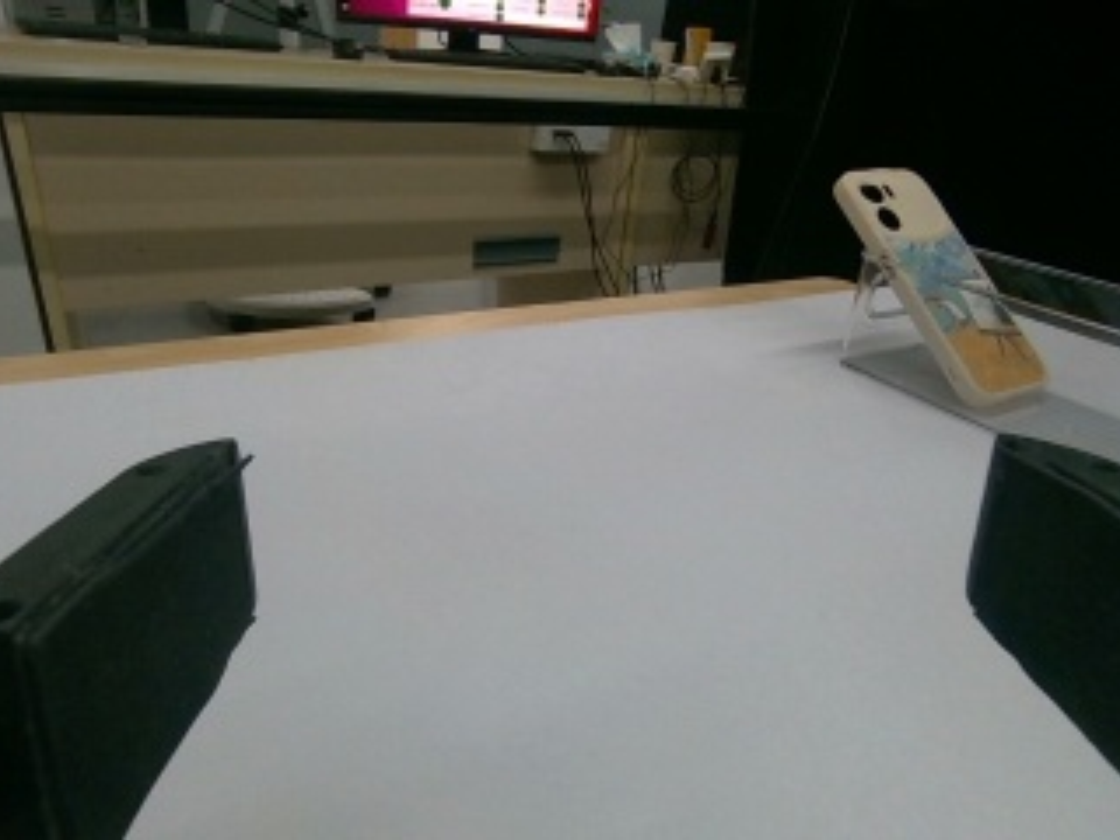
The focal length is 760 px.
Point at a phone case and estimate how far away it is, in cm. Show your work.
Position in the image: (974, 337)
Opposite edges: (869, 171), (1011, 396)
Span in the image = sqrt((1011 - 869)^2 + (396 - 171)^2) = 266 px
Physical span ≈ 16.5 cm
Distance from the camera = focal length * physical span / span in the image = 760 * 16.5 / 266 = 47.1 cm
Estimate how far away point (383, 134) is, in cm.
143.1
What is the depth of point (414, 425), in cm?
37.5
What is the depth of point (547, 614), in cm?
25.6
